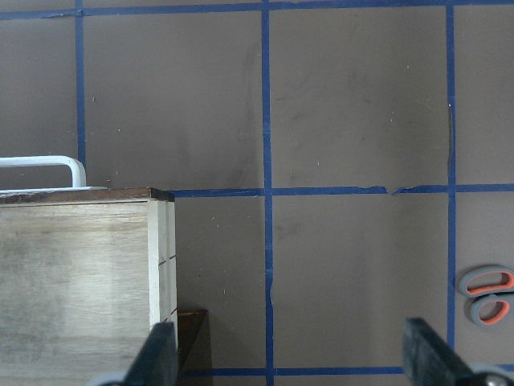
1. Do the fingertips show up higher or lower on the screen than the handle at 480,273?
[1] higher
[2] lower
2
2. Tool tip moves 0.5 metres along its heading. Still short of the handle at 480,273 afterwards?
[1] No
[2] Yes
1
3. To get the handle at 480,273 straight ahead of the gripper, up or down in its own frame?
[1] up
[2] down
2
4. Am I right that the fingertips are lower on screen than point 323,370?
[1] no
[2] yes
1
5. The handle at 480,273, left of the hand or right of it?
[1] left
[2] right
2
